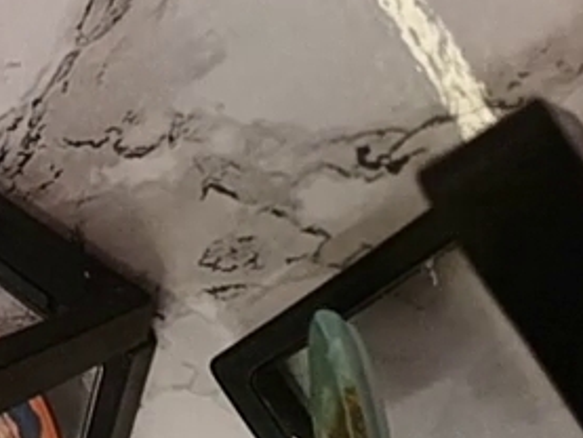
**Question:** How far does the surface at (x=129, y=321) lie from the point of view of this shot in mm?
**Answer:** 138

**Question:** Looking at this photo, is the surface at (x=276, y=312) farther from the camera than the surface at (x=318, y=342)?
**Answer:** yes

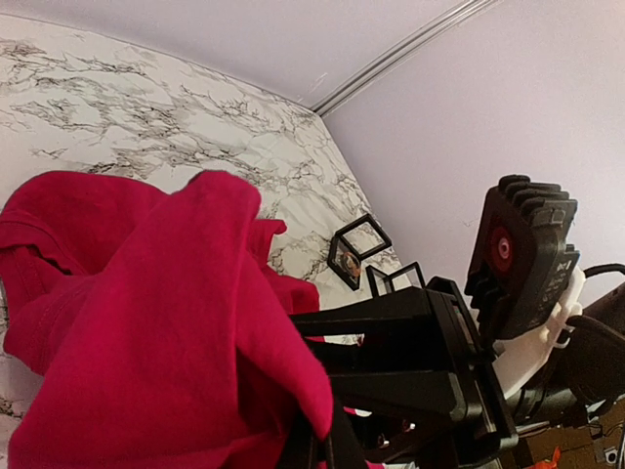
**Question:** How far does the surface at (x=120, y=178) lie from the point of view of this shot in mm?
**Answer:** 235

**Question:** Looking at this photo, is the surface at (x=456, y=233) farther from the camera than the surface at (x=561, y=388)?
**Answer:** yes

